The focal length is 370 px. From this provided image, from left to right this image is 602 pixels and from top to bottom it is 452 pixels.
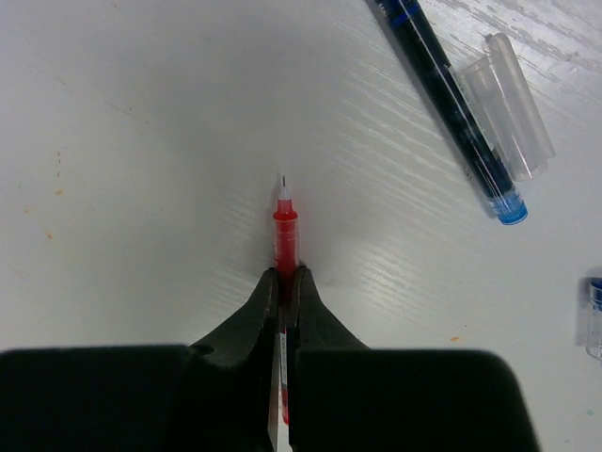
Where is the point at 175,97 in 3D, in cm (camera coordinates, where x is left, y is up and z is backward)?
(4.3, 4.4, -12.5)

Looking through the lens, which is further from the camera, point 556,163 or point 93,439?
point 556,163

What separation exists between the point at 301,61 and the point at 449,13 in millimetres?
46

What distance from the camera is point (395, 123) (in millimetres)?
122

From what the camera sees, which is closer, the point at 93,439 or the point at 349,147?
the point at 93,439

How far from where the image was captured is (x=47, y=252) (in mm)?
158

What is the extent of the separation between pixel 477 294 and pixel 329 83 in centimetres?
10.0

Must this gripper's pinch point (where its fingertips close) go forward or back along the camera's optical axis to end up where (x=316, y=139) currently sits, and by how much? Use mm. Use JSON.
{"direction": "back", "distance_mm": 22}

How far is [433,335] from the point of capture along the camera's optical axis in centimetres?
16.0

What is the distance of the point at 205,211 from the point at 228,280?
0.103 ft

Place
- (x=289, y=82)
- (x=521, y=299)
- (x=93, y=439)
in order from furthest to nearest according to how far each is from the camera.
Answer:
(x=521, y=299) > (x=289, y=82) > (x=93, y=439)

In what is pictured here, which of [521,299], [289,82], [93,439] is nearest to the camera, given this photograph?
[93,439]

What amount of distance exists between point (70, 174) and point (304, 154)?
0.090 meters

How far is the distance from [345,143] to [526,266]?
0.277ft

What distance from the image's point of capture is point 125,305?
6.56 inches

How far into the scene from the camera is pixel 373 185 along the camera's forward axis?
0.132 meters

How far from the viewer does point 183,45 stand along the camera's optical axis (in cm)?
11.8

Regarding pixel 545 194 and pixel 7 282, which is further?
pixel 7 282

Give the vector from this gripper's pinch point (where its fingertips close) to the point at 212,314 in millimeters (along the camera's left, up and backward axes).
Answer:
(35, -19, -15)

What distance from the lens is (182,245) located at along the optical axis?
0.150 meters

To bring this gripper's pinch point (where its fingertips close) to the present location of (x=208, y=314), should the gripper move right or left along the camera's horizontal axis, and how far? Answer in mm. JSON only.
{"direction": "left", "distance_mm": 37}

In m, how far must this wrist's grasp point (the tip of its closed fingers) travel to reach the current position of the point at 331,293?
0.019

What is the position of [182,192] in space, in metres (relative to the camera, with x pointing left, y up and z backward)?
(0.046, 0.014, -0.140)

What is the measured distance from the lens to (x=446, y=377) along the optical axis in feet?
0.105

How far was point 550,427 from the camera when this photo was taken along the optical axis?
17.8 centimetres

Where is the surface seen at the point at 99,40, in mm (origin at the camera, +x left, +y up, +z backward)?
(66, 61, -119)

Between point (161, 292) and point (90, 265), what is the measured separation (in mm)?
32
